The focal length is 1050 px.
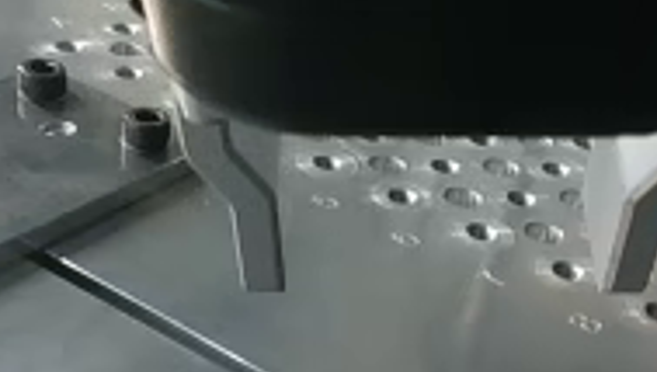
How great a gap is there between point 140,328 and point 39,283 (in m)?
0.021

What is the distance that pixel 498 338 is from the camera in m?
0.190

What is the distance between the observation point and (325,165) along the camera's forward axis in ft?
0.791

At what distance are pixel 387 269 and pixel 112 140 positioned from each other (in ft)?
0.214

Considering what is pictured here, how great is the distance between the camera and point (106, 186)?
0.208 metres

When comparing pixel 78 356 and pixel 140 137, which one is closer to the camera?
pixel 78 356

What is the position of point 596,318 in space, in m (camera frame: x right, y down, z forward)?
(0.051, 0.025, 0.200)

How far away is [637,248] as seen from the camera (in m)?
0.162

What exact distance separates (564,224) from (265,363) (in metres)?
0.085

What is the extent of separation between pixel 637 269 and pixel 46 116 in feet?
0.425

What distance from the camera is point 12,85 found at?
24.0 centimetres

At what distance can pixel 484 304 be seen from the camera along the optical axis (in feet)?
0.653

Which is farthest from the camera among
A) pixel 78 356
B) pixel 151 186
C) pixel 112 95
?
pixel 112 95

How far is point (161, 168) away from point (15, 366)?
0.062 metres

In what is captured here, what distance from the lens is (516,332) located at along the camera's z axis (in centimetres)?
19.2

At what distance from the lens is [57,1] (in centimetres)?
29.8

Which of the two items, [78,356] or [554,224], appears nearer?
[78,356]

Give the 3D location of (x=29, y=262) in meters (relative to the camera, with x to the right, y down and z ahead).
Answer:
(-0.053, 0.014, 0.191)

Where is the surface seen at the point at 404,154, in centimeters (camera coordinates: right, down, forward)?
(1.8, -0.7, 24.7)

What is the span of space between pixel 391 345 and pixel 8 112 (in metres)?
0.101

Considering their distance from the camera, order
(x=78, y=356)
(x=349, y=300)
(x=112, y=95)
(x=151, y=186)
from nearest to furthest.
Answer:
(x=78, y=356)
(x=349, y=300)
(x=151, y=186)
(x=112, y=95)

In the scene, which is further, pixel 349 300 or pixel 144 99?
pixel 144 99

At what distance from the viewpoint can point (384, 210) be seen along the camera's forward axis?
224 mm
